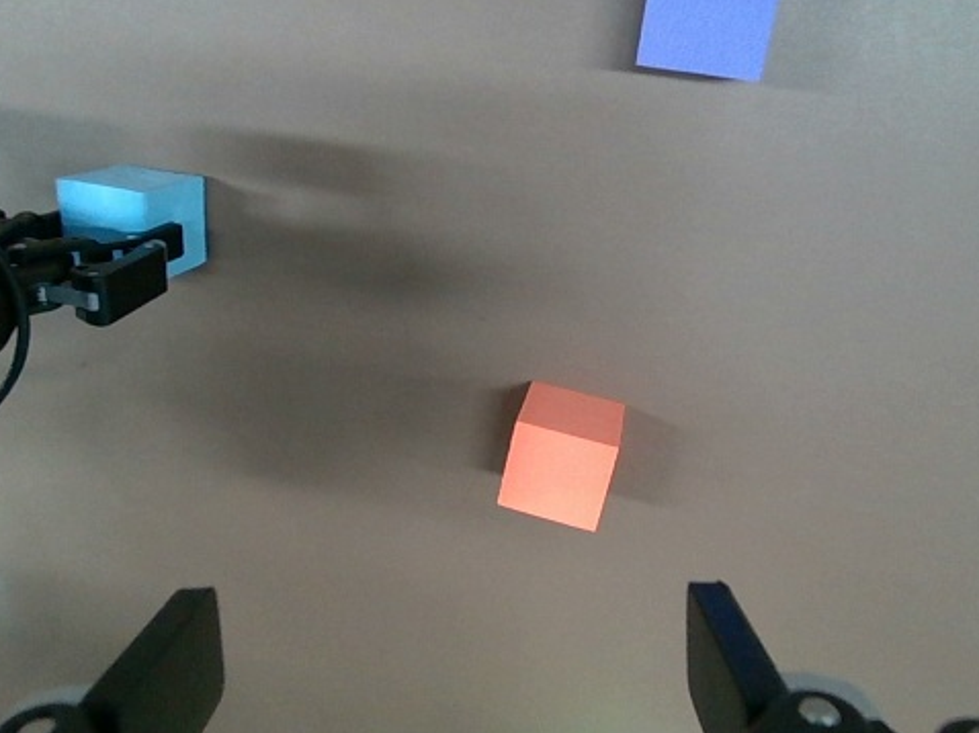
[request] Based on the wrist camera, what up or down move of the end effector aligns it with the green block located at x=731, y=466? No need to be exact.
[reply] There isn't a green block in this view.
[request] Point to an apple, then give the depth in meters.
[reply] There isn't an apple in this view.
[request] Can you see the blue block? Yes or no?
[reply] Yes
[request] Check whether the camera can see a tape measure. Yes or no?
[reply] No
